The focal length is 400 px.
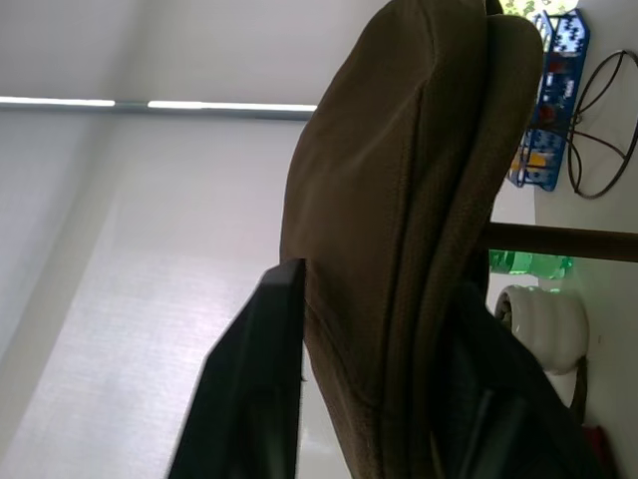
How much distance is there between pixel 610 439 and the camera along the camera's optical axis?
36.3cm

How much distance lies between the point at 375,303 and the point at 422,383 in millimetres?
16

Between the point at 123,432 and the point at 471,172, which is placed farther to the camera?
the point at 123,432

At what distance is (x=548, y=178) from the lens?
552 millimetres

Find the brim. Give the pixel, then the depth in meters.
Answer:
(399,181), 0.074 meters

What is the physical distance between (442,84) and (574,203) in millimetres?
509

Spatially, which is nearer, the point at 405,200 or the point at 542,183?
the point at 405,200

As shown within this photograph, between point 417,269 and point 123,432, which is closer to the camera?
point 417,269

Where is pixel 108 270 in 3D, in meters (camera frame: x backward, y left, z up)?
(-0.887, 0.481, -0.068)

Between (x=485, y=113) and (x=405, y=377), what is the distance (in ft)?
0.172

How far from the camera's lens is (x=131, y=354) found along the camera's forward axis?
2.616ft

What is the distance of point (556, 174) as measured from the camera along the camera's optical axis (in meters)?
0.545

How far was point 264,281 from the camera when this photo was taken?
0.076 m

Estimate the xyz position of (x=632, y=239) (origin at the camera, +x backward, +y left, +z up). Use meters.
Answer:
(-0.092, -0.074, 0.000)

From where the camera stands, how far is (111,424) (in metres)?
0.740

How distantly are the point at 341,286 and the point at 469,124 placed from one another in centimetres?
4.2

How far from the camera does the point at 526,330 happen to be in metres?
0.436

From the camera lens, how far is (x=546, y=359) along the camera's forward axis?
43.7cm
